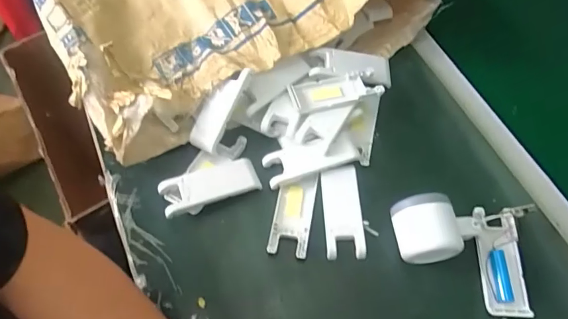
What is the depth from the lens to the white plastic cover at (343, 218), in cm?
44.5
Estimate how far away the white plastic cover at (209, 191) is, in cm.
45.8
